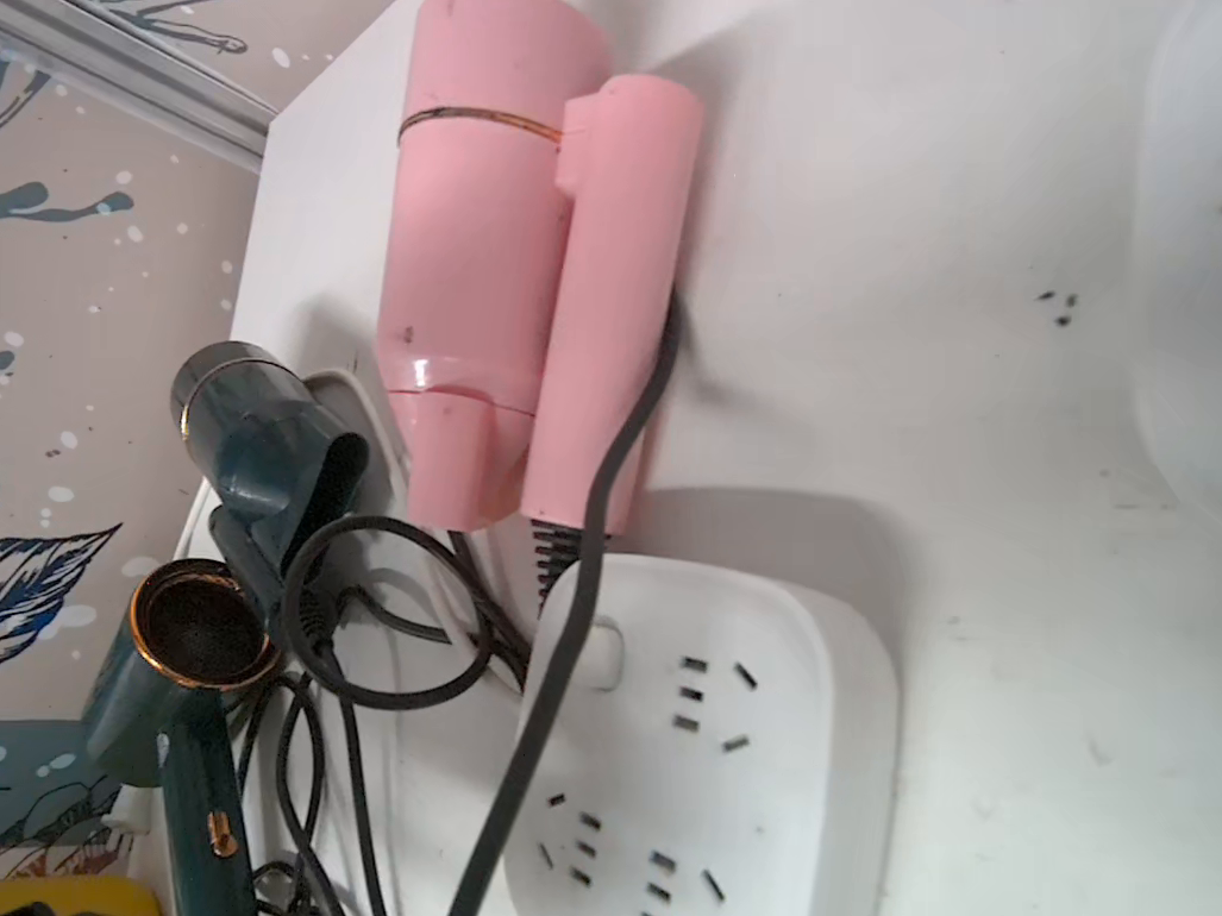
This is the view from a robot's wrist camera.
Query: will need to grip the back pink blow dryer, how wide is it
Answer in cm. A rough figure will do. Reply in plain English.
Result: The width of the back pink blow dryer is 9 centimetres.
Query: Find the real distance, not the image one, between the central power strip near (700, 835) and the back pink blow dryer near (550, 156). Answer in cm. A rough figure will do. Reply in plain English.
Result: The vector from the central power strip near (700, 835) to the back pink blow dryer near (550, 156) has a length of 19 centimetres.
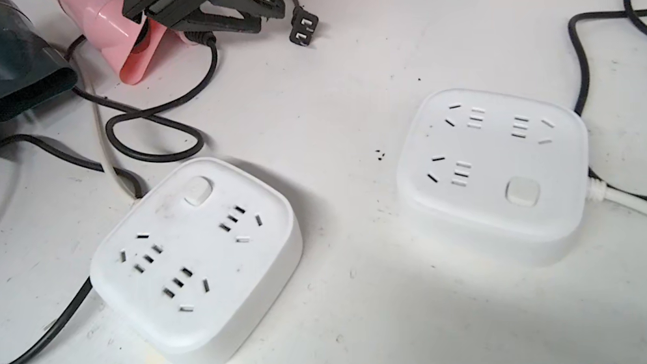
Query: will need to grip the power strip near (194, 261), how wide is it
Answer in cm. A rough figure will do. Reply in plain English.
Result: The width of the power strip near (194, 261) is 10 centimetres.
